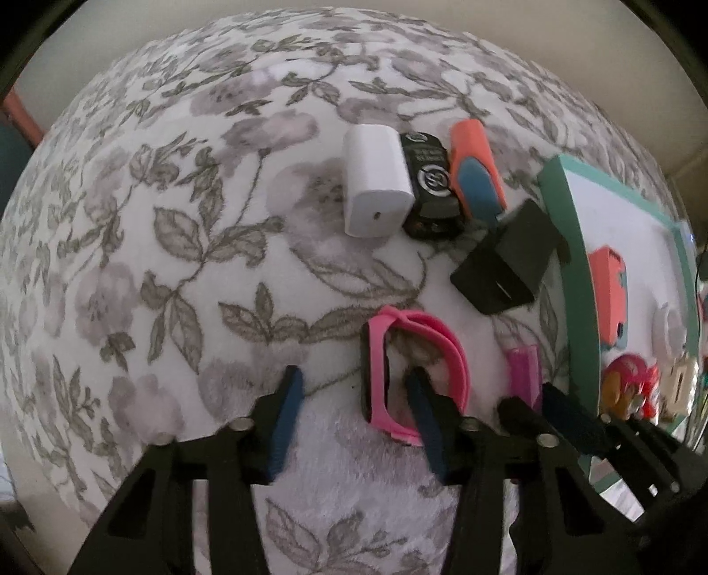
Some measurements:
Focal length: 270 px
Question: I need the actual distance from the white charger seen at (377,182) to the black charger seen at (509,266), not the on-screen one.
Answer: 6.2 centimetres

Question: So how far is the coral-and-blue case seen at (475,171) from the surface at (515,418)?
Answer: 11.8 centimetres

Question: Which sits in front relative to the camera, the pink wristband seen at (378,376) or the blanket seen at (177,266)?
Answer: the pink wristband

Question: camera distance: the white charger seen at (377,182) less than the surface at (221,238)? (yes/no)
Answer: yes

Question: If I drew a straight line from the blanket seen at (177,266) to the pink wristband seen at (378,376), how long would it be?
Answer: 12.3 centimetres

